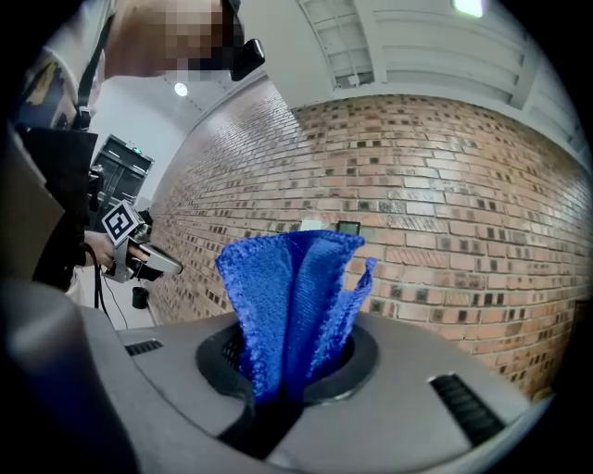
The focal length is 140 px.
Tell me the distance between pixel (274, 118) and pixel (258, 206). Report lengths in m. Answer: 0.892 metres.
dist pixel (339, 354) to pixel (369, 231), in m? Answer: 0.508 metres.
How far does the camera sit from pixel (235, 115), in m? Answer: 1.515 metres.
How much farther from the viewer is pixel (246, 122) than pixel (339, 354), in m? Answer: 1.162 metres.
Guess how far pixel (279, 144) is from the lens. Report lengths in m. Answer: 0.857 metres.
